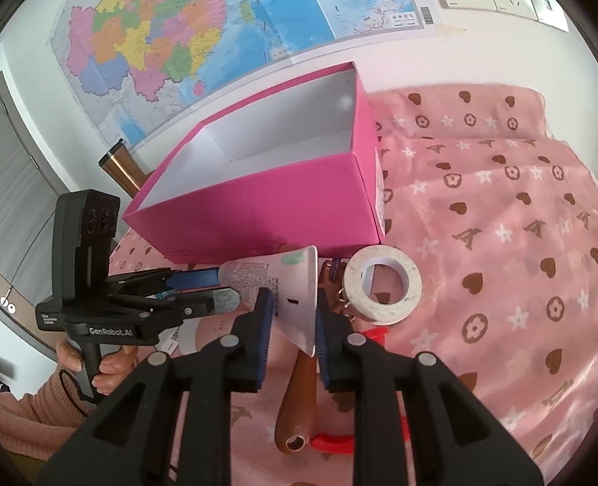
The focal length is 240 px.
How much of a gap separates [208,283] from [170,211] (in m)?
0.079

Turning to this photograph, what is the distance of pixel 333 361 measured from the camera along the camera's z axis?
73 millimetres

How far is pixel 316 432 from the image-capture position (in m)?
0.119

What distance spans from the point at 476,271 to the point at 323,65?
33.7cm

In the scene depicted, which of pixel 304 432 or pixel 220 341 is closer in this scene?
pixel 220 341

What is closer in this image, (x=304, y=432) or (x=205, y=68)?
(x=304, y=432)

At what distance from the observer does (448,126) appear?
0.262 metres

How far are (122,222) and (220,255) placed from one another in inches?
49.62

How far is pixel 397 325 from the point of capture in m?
0.150

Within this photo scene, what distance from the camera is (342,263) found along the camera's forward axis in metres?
0.179

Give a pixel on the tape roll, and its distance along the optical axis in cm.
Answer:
(382,291), 17.2 cm

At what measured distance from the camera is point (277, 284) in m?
0.128

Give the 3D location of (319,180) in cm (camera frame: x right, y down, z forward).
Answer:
(1.2, -3.6, 13.4)

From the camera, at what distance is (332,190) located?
0.139 metres

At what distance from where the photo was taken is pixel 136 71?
33.2cm

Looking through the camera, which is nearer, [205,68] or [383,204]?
[383,204]

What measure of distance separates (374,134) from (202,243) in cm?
21.8

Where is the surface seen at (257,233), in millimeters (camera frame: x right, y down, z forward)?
(-34, -8, 194)
